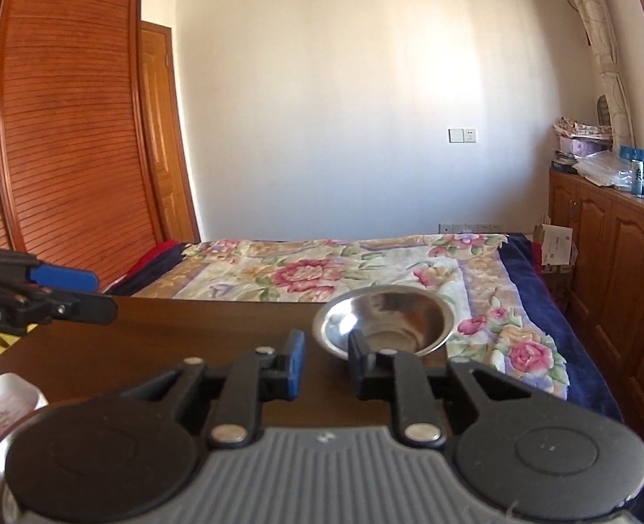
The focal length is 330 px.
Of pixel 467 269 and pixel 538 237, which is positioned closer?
pixel 467 269

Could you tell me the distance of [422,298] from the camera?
32.3 cm

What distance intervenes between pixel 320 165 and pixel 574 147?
62.08 inches

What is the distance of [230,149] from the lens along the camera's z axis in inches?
85.83

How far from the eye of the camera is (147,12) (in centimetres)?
161.5

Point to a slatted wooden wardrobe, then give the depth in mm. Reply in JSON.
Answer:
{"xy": [59, 146], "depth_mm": 832}

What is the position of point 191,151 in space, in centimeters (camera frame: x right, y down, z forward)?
(-99.4, -83.6, 226.7)

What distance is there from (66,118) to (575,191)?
2.324m

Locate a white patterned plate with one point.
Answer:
[1,408]

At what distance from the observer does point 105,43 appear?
912mm

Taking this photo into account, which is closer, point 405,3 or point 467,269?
point 467,269

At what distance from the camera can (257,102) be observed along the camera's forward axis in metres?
2.007

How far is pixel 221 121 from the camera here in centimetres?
212.0

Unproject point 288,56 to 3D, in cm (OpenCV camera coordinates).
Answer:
(-22.2, -133.2, 183.9)

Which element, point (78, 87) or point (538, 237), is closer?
point (78, 87)

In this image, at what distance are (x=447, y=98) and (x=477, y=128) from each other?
0.255 metres

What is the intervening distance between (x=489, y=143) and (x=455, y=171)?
292mm

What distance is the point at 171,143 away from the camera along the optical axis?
2.105 metres

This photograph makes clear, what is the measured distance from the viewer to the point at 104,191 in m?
1.071
